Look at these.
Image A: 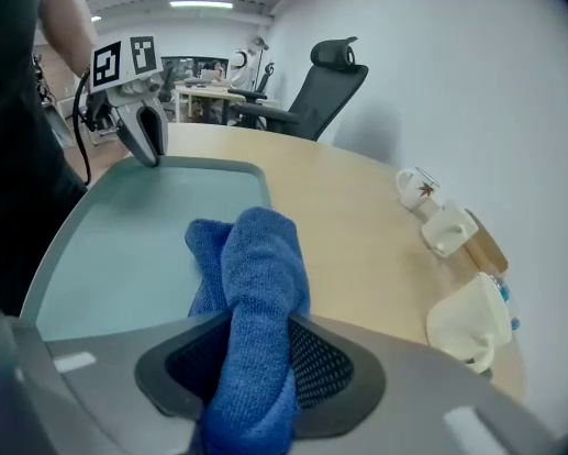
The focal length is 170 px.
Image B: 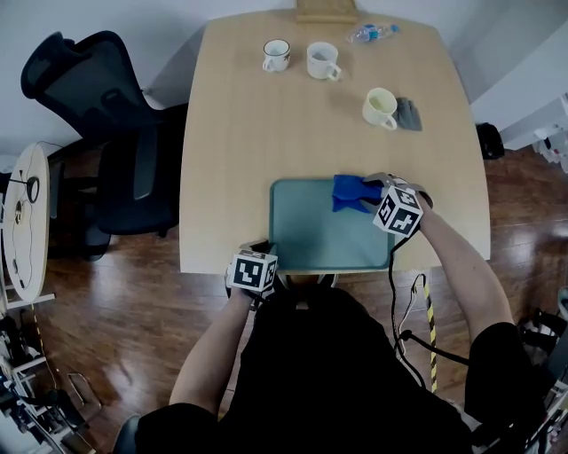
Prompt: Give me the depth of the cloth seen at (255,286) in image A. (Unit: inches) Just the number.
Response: 3.9

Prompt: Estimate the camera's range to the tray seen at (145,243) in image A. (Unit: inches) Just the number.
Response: 5.1

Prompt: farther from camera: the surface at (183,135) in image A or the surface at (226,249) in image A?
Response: surface at (183,135) in image A

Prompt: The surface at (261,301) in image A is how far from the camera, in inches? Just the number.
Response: 3.7

